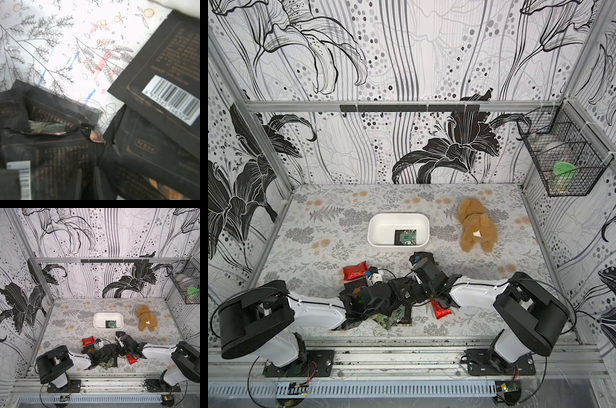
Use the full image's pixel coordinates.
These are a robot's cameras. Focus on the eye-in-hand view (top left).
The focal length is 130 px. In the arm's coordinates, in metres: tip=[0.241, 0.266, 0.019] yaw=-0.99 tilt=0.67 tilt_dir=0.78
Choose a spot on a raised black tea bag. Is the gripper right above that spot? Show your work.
Raised black tea bag: pixel (57, 158)
Going straight down, the gripper lands at: (88, 175)
Gap right in the image ~ -0.022 m
Gap up in the image ~ 0.012 m
Image right, in the arm's axes = (cos(yaw), sin(yaw)) = (cos(-0.99), sin(-0.99)) = (0.549, -0.836)
Image up, in the arm's axes = (-sin(yaw), cos(yaw)) = (0.836, 0.549)
Move = gap right * image right + gap up * image up = -0.022 * (0.549, -0.836) + 0.012 * (0.836, 0.549) = (-0.002, 0.025) m
New position = tip + move = (0.241, 0.266) + (-0.002, 0.025) = (0.239, 0.291) m
Length of the move = sqrt((-0.002)**2 + 0.025**2) = 0.025 m
Lined up (within 0.02 m)? 0.025 >= 0.02, so no
